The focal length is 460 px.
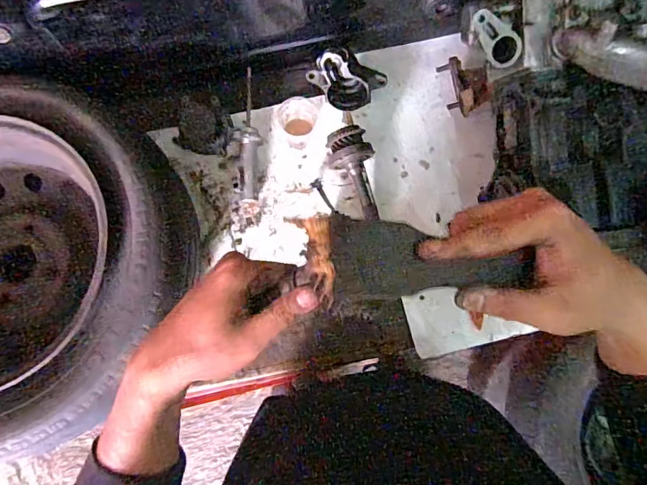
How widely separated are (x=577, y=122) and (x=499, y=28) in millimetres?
154

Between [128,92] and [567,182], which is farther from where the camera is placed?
[128,92]

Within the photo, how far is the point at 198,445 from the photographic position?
1.316 m

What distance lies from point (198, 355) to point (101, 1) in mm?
568

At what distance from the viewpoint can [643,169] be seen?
56.9 centimetres

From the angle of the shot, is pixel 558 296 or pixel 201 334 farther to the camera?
pixel 201 334

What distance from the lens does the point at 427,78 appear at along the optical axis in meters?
0.861

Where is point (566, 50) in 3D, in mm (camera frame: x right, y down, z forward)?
(285, -225, 543)

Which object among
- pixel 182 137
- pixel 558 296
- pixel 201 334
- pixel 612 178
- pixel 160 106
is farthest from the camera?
pixel 182 137

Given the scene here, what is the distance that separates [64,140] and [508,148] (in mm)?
622

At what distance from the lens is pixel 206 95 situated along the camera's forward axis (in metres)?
0.776

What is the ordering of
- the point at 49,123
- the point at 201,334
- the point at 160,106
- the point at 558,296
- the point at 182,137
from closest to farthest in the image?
the point at 558,296 → the point at 201,334 → the point at 49,123 → the point at 160,106 → the point at 182,137

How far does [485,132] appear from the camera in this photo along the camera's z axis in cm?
82.7

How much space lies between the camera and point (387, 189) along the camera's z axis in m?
0.814

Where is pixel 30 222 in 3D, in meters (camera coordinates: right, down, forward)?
(-0.476, -0.032, 0.749)

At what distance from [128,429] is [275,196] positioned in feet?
1.777

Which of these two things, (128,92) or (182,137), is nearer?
(128,92)

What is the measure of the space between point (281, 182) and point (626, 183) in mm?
517

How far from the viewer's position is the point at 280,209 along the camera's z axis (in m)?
0.815

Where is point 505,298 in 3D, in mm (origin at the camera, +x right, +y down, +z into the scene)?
(109, 33, 277)

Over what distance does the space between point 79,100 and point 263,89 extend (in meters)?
0.298

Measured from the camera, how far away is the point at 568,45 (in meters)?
0.539

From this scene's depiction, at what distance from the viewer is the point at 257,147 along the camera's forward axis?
2.672 ft
